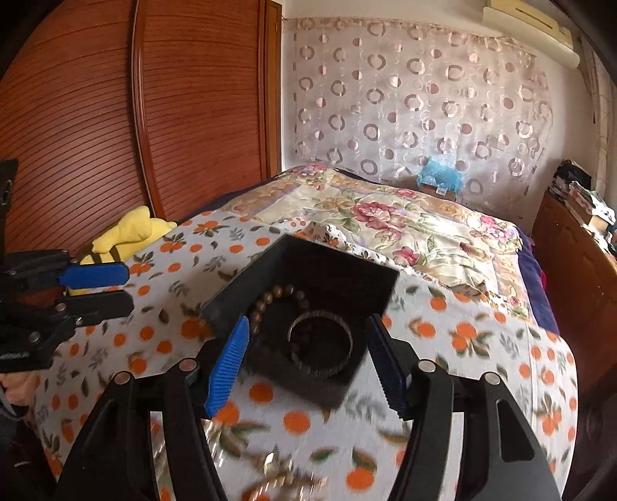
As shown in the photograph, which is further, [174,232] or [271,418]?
[174,232]

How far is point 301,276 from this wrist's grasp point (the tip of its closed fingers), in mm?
132

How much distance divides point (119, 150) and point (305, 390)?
90.2 cm

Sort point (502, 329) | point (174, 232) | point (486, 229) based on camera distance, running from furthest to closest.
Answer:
point (486, 229), point (174, 232), point (502, 329)

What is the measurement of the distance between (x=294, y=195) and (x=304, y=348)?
38.33 inches

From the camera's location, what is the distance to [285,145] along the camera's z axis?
2.13 m

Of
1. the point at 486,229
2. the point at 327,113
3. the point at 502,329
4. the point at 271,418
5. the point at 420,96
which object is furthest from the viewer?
the point at 327,113

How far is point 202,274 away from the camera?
0.29m

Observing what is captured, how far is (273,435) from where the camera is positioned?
0.14 metres

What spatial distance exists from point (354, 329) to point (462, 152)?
1.92 metres

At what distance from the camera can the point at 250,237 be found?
352mm

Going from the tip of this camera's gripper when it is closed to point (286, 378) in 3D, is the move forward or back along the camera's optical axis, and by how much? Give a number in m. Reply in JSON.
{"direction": "forward", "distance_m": 0.027}

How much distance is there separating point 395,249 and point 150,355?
0.79 m

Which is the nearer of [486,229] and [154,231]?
[154,231]

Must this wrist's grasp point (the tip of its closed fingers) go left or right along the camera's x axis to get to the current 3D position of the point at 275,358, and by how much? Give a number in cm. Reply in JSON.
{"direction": "left", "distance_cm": 2.2}

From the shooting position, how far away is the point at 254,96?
3.250ft

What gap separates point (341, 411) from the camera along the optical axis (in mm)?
161

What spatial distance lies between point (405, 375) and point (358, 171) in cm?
210.9

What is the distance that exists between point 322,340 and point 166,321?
0.17 meters

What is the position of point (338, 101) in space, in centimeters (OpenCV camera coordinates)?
(26.2, -133.7, 167.2)

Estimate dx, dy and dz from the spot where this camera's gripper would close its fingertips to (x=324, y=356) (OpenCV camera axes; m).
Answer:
(0.013, 0.045, 0.061)

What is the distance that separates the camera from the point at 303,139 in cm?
201.6

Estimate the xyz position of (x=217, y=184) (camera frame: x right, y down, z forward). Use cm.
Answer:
(-42.4, -36.0, 102.9)

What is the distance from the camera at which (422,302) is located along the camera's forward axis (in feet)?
0.81

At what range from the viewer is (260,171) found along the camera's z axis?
4.173 feet

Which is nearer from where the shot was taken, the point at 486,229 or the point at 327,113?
the point at 486,229

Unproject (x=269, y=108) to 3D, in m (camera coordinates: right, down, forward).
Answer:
(-0.209, -0.842, 1.121)
